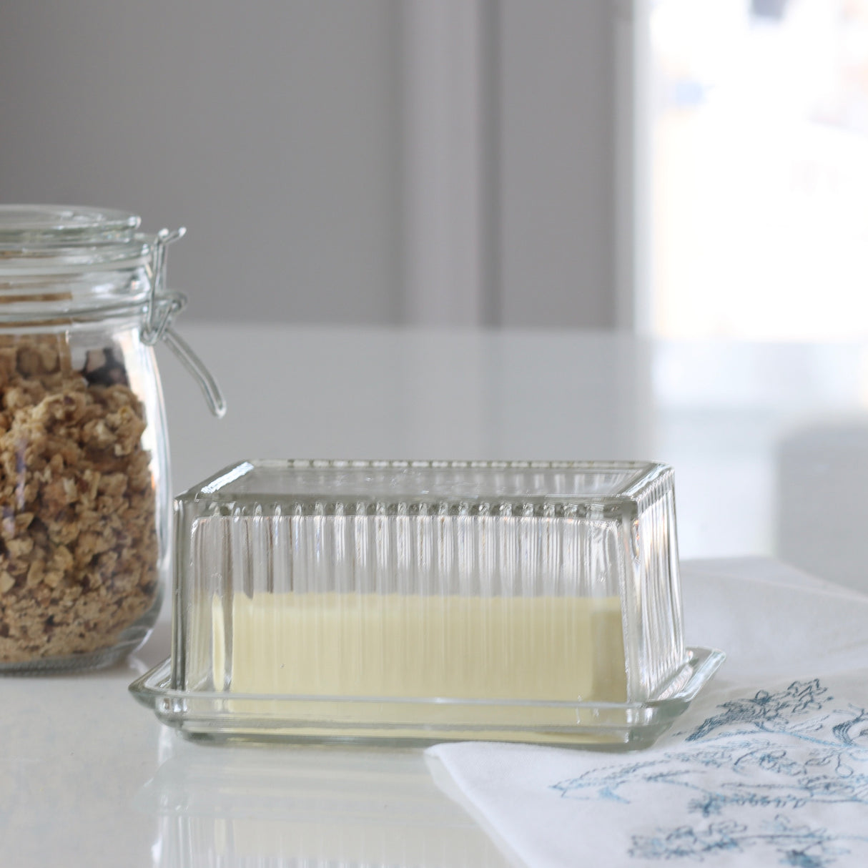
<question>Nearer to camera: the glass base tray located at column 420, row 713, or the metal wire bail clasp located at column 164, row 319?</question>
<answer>the glass base tray</answer>
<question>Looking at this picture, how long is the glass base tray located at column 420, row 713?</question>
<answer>16.0 centimetres</answer>
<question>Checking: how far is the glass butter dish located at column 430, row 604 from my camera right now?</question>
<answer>59.9 centimetres</answer>
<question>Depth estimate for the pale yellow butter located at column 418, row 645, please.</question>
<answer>59.6 centimetres</answer>
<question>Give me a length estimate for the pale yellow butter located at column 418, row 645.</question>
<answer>12.0 centimetres</answer>
